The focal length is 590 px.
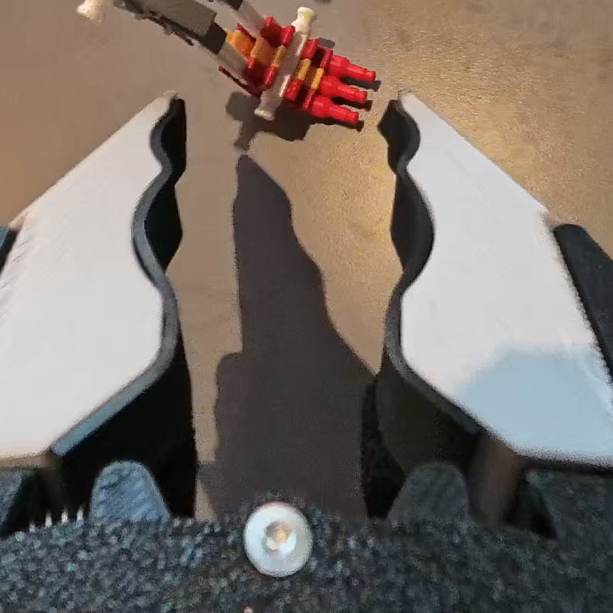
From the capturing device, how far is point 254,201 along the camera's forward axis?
0.574ft

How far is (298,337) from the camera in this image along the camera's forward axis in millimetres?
172

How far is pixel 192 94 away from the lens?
0.18m

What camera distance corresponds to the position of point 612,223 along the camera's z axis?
14.5 cm

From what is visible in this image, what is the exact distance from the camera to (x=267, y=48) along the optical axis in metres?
0.15

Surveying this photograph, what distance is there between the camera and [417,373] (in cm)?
7.4
